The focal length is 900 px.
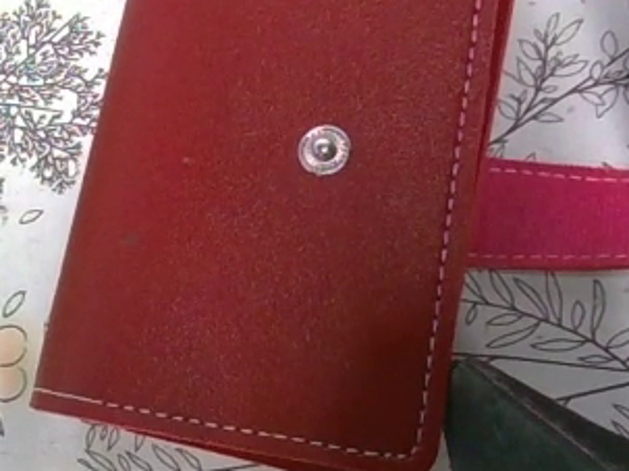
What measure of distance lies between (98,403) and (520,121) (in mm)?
93

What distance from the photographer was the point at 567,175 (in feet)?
0.539

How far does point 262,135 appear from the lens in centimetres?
15.9

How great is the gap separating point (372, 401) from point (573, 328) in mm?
41

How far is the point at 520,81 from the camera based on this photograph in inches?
6.90

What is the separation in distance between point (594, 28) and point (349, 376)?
0.270 ft

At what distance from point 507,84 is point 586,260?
0.038 meters

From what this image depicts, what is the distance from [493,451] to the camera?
13.1cm

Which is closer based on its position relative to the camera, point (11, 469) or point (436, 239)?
point (436, 239)

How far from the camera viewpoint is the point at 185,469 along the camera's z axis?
0.169 meters

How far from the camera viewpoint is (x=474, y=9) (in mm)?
157

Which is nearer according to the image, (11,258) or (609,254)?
(609,254)

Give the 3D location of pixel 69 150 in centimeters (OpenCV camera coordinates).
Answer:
(-5.4, -1.9, 19.3)

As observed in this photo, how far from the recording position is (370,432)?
0.466 ft

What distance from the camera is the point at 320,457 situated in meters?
0.143

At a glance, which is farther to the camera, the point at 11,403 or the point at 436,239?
the point at 11,403

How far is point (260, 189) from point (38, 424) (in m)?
0.070

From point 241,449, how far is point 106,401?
1.02 inches

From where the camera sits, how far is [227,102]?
0.162 meters

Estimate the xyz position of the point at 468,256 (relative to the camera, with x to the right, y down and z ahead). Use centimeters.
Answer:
(2.4, 0.4, 14.8)

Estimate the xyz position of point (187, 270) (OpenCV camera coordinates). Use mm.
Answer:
(-23, 6, 156)
